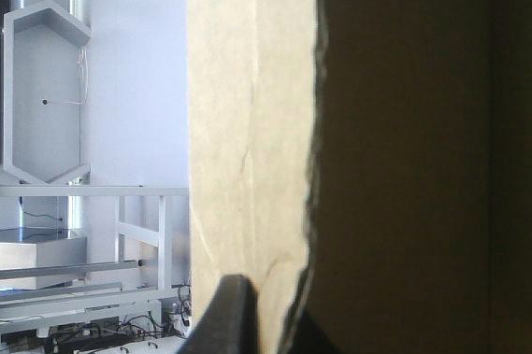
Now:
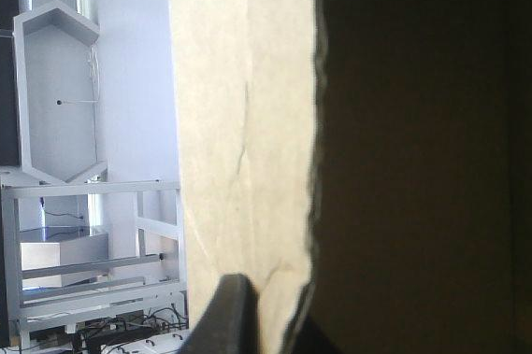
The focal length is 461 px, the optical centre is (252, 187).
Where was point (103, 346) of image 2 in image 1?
[76, 352]
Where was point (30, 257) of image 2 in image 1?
[5, 257]
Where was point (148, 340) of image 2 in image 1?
[122, 347]
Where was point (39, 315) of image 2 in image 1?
[12, 317]
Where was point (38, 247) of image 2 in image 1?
[14, 248]
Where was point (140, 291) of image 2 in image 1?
[117, 297]
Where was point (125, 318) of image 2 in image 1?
[100, 324]
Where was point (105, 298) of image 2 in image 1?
[80, 303]
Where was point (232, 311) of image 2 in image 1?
on the gripper
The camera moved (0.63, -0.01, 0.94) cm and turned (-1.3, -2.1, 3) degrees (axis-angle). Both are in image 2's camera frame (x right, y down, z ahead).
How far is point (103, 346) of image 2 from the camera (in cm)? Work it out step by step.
Same point in image 1: (76, 352)
Lens distortion: small
Without the rotation = (76, 352) rotated by (1.3, 2.1, -3) degrees = (105, 347)
Disparity in x = 105 - 103 = 2 px, too small to triangulate
Depth ≈ 322.2 cm
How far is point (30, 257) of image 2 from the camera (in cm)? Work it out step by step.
Same point in image 1: (5, 257)
Lens distortion: small
Without the rotation = (5, 257) rotated by (1.3, 2.1, -3) degrees = (31, 257)
Disparity in x = 31 - 30 = 1 px, too small to triangulate
Depth ≈ 410.6 cm
